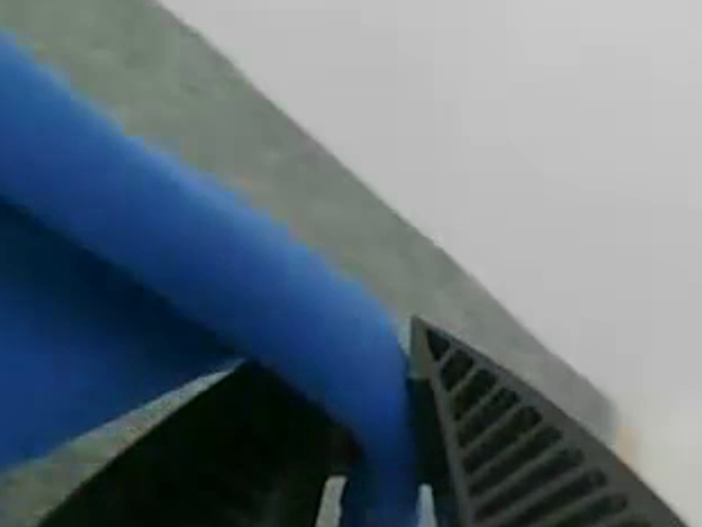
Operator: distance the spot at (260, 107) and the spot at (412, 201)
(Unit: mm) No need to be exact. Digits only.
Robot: 119
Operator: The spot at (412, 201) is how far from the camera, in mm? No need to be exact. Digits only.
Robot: 664
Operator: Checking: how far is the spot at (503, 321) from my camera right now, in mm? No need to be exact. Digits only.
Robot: 699
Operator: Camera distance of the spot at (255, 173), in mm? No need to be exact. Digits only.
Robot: 589
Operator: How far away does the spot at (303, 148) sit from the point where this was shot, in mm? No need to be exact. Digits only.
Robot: 628
